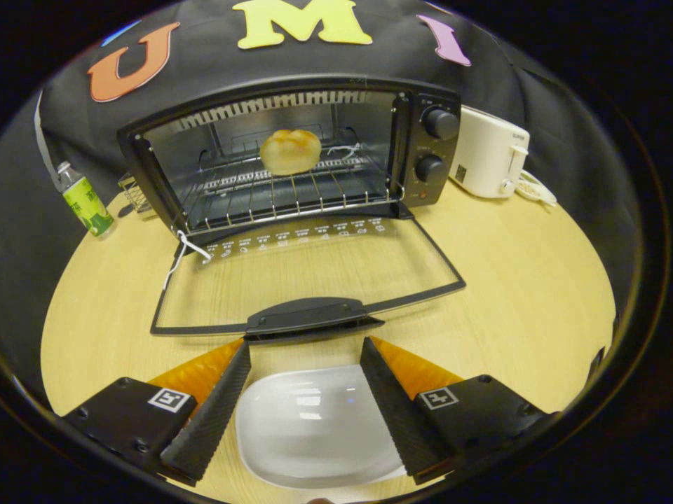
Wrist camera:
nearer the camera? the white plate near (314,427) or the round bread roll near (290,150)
the white plate
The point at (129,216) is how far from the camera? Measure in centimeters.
roughly 31.4 centimeters
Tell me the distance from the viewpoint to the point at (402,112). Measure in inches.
roughly 6.7 inches
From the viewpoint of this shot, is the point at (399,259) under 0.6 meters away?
yes
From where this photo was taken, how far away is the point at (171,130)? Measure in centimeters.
roughly 16.6 centimeters
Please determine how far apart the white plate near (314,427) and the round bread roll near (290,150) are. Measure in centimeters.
roughly 28.0 centimeters
